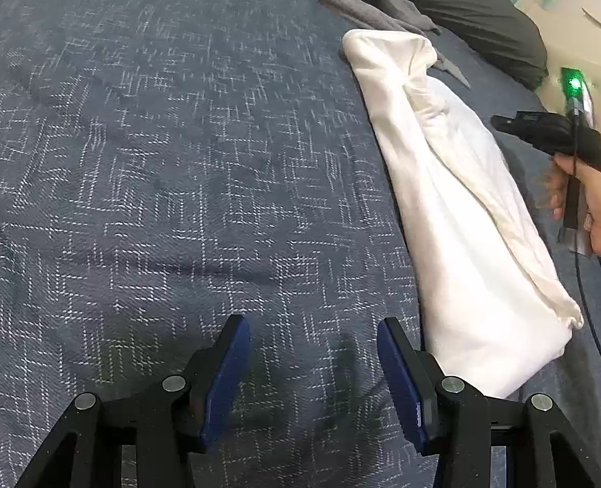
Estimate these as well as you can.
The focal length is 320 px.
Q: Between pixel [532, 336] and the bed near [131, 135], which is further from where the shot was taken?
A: pixel [532, 336]
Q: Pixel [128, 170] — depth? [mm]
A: 125 millimeters
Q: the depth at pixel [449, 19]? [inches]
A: 23.6 inches
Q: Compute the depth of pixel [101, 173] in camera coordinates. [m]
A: 0.118 meters
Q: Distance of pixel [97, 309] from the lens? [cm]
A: 10.0 centimeters
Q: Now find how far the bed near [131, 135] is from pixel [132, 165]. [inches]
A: 0.8 inches
